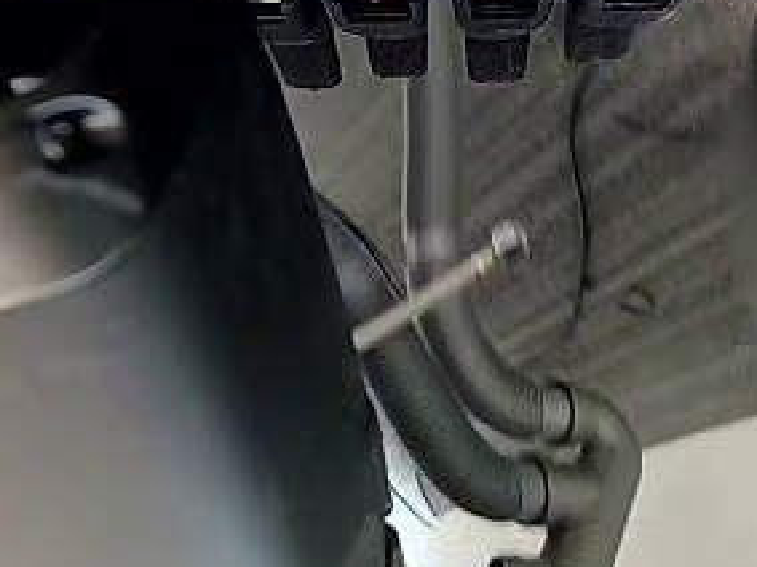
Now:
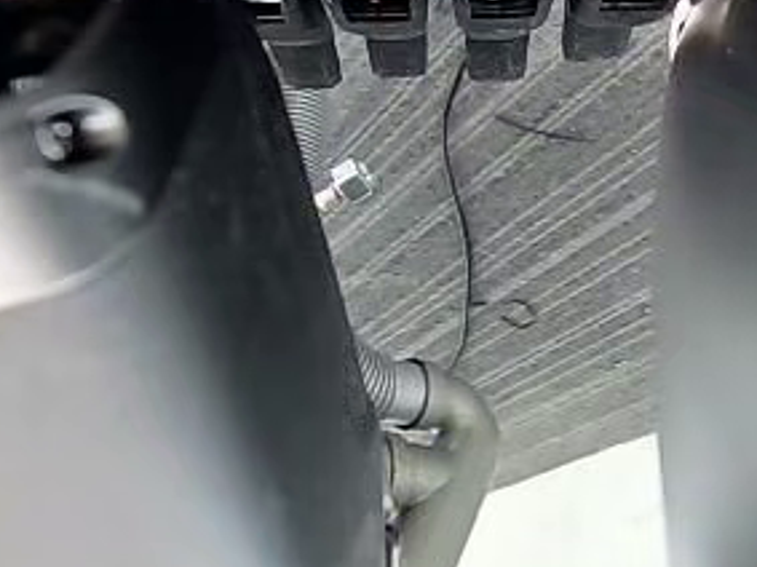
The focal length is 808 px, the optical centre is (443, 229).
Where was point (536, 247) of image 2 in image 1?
[655, 238]
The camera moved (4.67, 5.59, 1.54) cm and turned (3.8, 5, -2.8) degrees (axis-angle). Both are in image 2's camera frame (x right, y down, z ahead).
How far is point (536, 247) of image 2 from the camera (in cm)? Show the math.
Match in image 1: (655, 238)
Lens distortion: small
Corrected for the turn = (655, 238) rotated by (-3.8, -5, 2.8) degrees = (580, 300)
Disparity in y = 300 - 247 = 53 px
Pixels from centre = 300 - 229 = 71 px
Depth = (focal length × move down - pixels from centre × move ahead) / disparity = (808 × 5.59 - 71 × 1.54) / 53 = (4516.72 - 109.34) / 53 = 4407.38 / 53 = 83.2 cm
